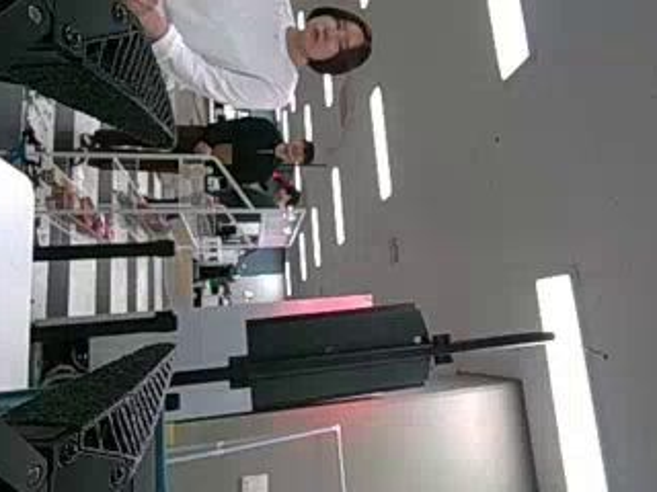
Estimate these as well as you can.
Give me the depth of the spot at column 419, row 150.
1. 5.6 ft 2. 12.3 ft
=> 2
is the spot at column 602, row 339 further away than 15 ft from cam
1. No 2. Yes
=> 1
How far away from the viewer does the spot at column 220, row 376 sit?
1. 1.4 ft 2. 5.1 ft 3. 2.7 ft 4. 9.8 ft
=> 2
